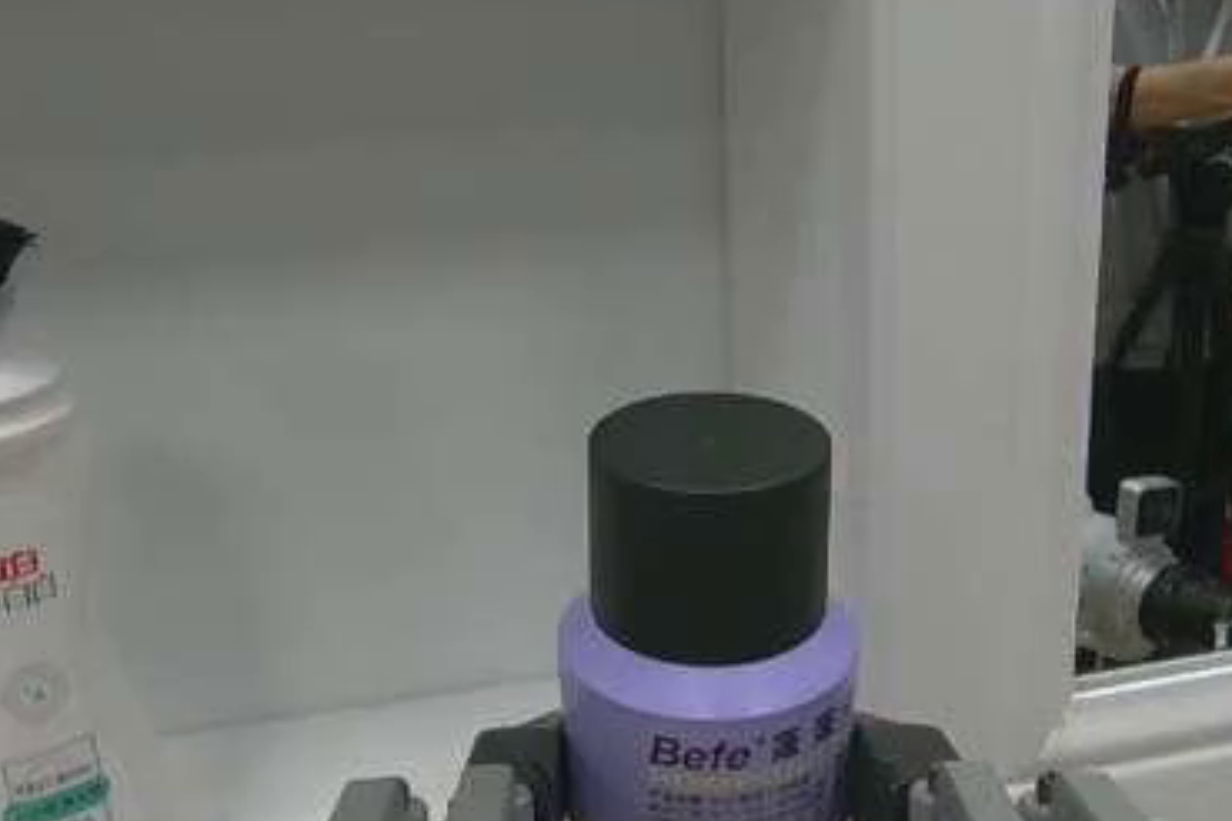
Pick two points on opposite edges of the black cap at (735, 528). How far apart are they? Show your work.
True size ≈ 3.1 cm
Edge pixels: (592, 528), (826, 528)
Size in pixels = 826 - 592 = 234 px
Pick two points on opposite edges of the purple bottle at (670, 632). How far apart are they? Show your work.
True size ≈ 4.1 cm
Edge pixels: (562, 632), (856, 632)
Size in pixels = 856 - 562 = 294 px
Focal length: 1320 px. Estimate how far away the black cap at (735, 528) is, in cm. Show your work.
Distance = focal length · true size / size in pixels = 1320 · 3.1 / 234 = 17.5 cm
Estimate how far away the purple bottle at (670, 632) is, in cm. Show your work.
Distance = focal length · true size / size in pixels = 1320 · 4.1 / 294 = 18.4 cm
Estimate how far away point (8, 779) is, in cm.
24.8
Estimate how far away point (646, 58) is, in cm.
33.3
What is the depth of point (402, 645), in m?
0.37
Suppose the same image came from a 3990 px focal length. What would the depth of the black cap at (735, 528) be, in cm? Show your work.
Distance = focal length · true size / size in pixels = 3990 · 3.1 / 234 = 52.9 cm
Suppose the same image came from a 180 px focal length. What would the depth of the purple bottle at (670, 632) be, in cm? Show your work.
Distance = focal length · true size / size in pixels = 180 · 4.1 / 294 = 2.5 cm
